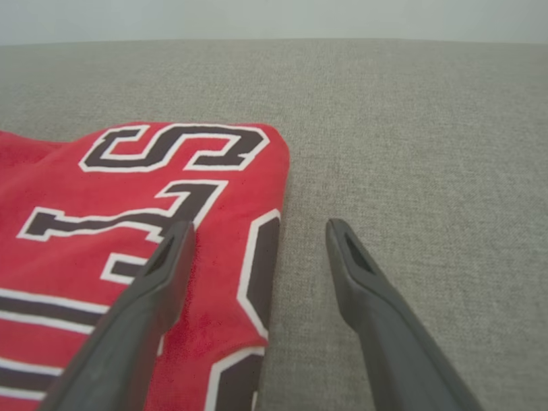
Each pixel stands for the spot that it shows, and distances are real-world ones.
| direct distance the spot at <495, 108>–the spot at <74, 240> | 22.9 centimeters |
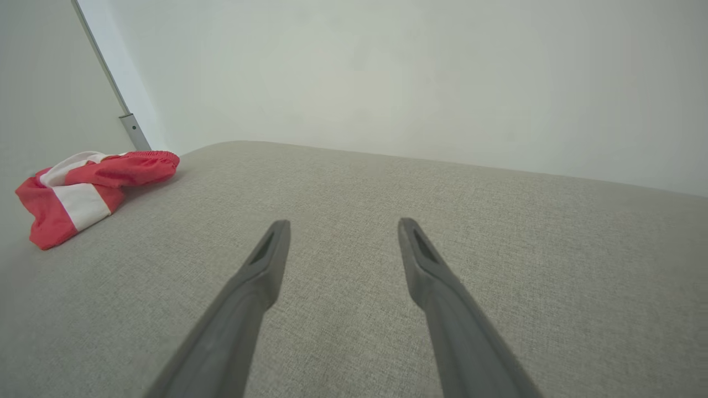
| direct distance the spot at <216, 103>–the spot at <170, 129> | 33.6 centimeters |
